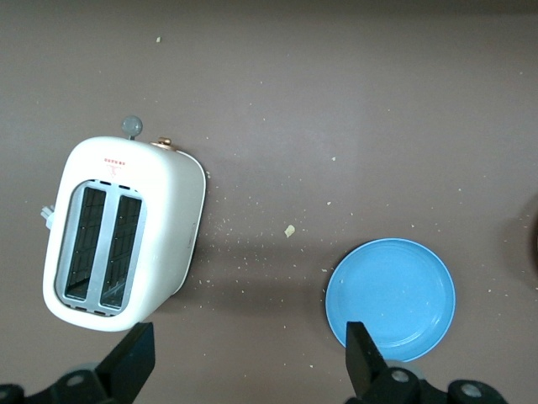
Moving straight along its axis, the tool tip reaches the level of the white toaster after 21.3 cm.
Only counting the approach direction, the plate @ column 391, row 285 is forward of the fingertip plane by 34.2 cm.
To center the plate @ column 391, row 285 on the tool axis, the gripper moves 19.9 cm right and 9.5 cm down.
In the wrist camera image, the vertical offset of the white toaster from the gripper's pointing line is 1.9 cm up.
